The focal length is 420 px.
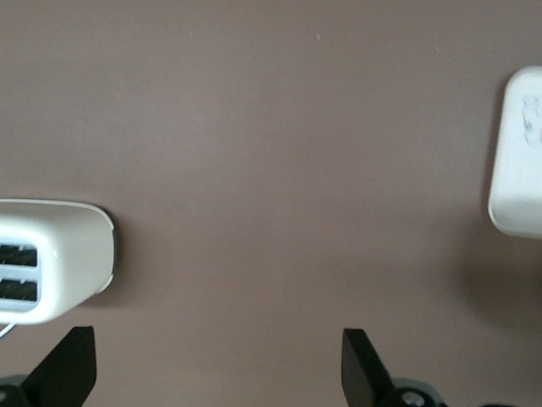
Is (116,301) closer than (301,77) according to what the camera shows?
No

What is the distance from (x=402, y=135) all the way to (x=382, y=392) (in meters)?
0.525

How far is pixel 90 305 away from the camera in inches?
25.09

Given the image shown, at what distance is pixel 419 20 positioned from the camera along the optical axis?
0.582 m

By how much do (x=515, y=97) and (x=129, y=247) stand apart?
1.921 feet

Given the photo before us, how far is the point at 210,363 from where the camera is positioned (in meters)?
0.638

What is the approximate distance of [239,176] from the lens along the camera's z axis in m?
0.610

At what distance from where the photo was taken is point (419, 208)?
60.6 cm

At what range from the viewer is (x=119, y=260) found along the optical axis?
628 millimetres

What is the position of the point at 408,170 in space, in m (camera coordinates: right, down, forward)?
(0.192, -0.047, 0.601)

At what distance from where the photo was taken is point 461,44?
0.583m

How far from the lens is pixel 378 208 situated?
608mm

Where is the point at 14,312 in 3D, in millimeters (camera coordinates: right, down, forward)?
(-308, 131, 484)

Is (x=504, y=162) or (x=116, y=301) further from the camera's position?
(x=116, y=301)

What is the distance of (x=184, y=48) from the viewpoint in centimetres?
59.5

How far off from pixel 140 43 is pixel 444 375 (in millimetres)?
655

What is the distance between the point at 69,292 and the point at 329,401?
0.406 meters

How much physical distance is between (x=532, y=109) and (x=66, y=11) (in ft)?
2.216

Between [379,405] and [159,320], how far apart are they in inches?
22.61

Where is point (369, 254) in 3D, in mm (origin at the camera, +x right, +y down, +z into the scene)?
(140, 73, 614)
